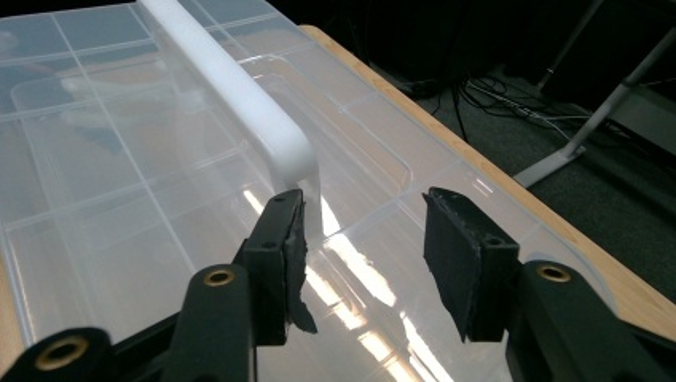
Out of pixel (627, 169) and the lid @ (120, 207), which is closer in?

lid @ (120, 207)

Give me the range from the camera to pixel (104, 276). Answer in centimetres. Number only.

27.9

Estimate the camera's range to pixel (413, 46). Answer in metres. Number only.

1.563

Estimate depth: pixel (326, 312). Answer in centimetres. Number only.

29.3

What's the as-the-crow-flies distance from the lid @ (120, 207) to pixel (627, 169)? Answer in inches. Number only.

76.3

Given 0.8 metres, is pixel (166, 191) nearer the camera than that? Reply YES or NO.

YES

